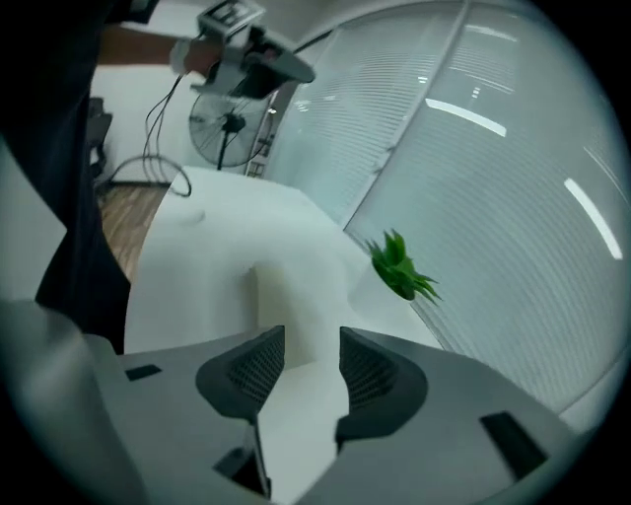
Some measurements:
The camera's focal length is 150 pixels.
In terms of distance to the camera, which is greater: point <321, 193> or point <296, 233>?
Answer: point <321, 193>
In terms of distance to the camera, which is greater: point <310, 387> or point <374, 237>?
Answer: point <374, 237>
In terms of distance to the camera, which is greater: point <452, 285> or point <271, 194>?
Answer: point <271, 194>
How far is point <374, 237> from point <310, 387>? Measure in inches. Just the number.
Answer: 19.2
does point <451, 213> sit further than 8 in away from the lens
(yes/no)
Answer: Yes
